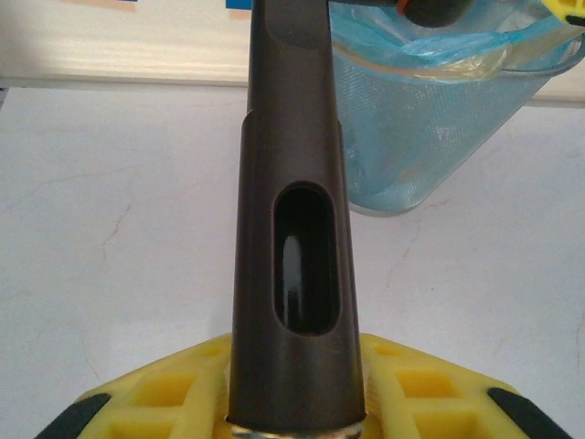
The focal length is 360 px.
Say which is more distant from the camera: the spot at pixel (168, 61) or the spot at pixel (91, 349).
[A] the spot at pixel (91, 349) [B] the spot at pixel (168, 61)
B
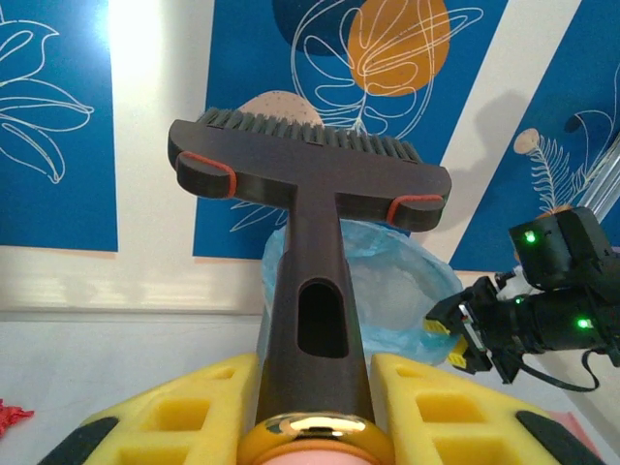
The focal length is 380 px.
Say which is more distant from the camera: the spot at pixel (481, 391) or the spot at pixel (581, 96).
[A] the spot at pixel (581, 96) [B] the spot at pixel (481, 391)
A
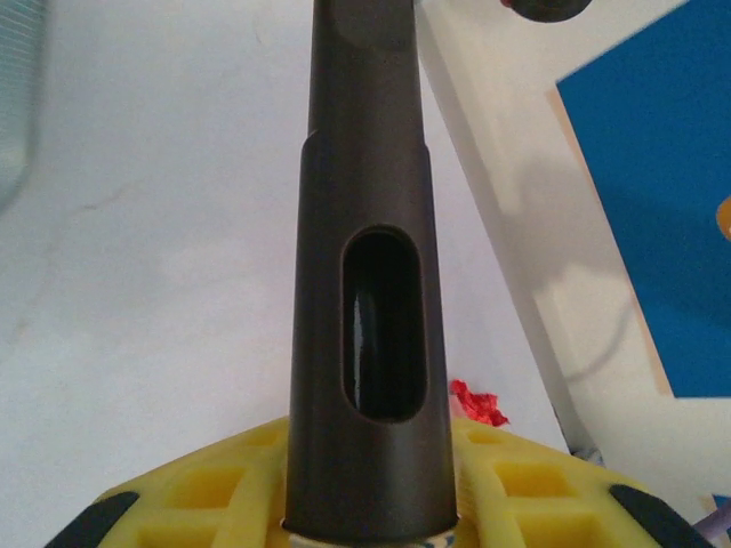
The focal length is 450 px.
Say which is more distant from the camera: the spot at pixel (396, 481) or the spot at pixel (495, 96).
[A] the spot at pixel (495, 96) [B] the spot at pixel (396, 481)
A
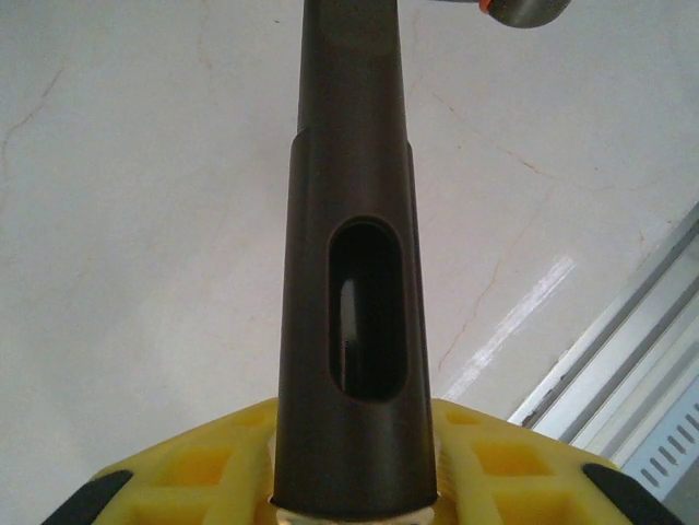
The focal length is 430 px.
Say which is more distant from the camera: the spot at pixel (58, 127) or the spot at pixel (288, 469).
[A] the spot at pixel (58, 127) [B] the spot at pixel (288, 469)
A
